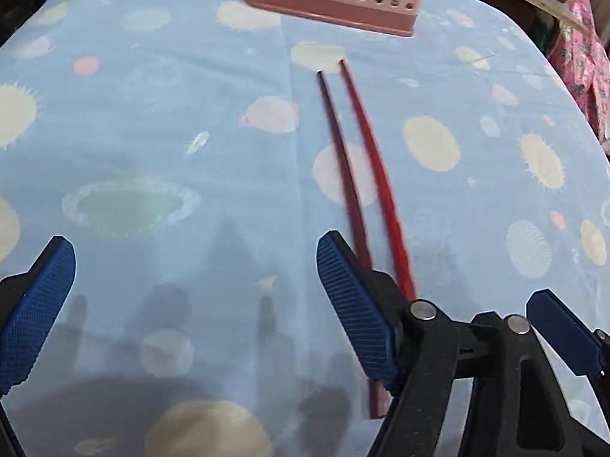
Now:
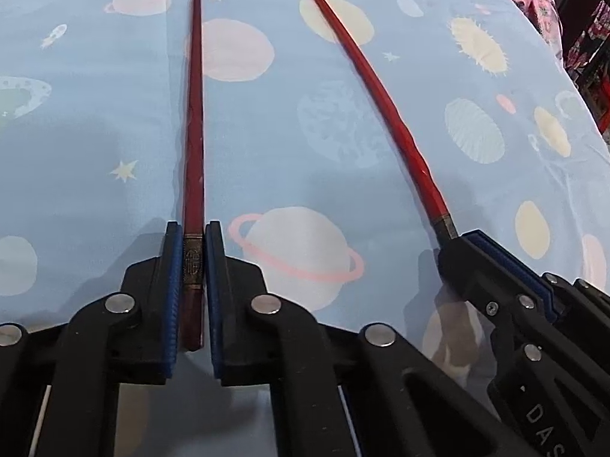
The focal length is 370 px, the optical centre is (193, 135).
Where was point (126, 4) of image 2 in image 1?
[259, 117]
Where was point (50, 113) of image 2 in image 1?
[202, 223]
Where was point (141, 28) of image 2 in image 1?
[275, 146]
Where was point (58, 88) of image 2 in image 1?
[207, 199]
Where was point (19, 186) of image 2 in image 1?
[176, 288]
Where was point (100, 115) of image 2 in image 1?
[246, 230]
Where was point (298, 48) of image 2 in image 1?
[401, 176]
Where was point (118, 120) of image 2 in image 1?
[261, 237]
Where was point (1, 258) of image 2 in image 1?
[160, 347]
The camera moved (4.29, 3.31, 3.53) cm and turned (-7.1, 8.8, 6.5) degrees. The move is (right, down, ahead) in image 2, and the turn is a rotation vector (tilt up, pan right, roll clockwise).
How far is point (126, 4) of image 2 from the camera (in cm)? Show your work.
In image 1: (259, 117)
Lens distortion: too large to triangulate
Depth by eye ≈ 20.7 cm
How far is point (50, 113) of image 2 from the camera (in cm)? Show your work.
In image 1: (202, 223)
Lens distortion: too large to triangulate
Depth by eye ≈ 15.7 cm
